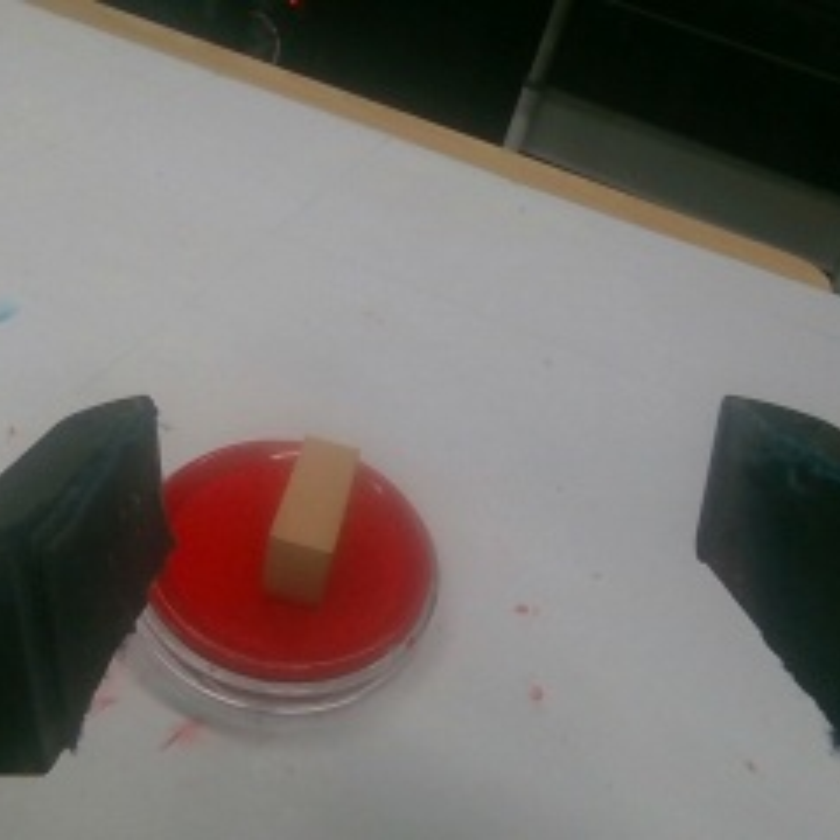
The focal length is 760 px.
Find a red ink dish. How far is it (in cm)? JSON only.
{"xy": [274, 656], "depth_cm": 17.2}
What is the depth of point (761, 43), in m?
1.401
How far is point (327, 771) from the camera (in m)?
0.172
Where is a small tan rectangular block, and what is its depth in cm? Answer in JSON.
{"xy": [316, 498], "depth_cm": 18.1}
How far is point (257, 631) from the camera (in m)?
0.176
